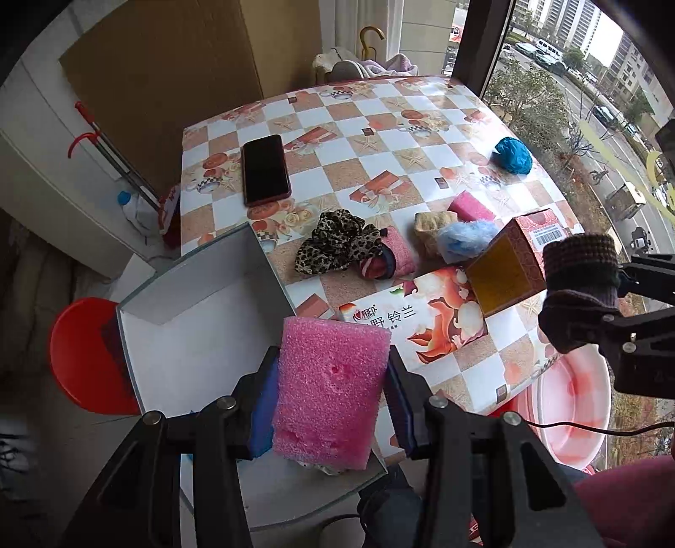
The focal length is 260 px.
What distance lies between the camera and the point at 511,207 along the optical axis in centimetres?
38.0

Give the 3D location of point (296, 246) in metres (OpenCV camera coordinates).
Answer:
(-0.049, -0.058, 0.363)

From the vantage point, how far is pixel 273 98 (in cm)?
48.2

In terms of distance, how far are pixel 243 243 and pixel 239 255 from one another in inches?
0.87

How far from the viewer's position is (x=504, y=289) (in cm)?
24.6

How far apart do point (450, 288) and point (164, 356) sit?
0.38m

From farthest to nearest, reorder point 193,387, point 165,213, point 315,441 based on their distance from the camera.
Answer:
point 165,213, point 193,387, point 315,441

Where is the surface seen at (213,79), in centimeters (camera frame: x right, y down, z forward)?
(-34.6, -61.2, 51.6)

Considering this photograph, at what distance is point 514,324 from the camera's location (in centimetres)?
31.2

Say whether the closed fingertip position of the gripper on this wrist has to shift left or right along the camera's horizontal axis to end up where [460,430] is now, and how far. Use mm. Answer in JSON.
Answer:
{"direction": "right", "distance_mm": 39}

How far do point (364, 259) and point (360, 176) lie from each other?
168 millimetres

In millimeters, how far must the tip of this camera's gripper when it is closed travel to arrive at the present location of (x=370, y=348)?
31

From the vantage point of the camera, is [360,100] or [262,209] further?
[360,100]

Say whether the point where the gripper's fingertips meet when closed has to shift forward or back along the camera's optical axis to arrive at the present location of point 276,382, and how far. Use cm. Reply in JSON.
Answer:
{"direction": "back", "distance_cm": 2.8}

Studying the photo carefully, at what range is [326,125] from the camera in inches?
17.68

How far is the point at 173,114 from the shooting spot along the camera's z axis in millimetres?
590

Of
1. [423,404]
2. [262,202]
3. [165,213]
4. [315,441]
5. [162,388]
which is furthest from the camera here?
[165,213]

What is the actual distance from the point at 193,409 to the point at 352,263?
0.983 feet

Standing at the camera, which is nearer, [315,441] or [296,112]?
[315,441]

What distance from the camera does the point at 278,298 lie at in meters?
0.34

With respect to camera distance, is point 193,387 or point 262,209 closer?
point 193,387

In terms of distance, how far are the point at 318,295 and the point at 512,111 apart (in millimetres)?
3268

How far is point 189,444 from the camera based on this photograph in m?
0.06

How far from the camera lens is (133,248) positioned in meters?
0.90

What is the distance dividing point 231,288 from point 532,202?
56.9 centimetres

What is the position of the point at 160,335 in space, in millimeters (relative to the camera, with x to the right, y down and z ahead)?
(-250, 71, 315)

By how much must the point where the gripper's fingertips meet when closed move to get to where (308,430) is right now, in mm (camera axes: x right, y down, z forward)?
(-10, 27, -30)
